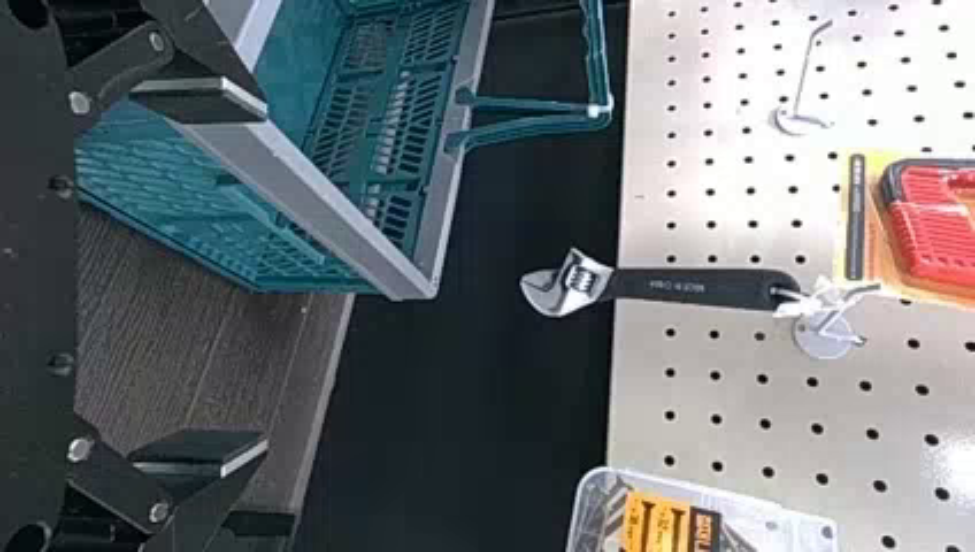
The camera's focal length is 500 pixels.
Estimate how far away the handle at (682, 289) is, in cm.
30.2
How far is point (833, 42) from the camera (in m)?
0.432
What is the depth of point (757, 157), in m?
0.405
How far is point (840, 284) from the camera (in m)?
0.291
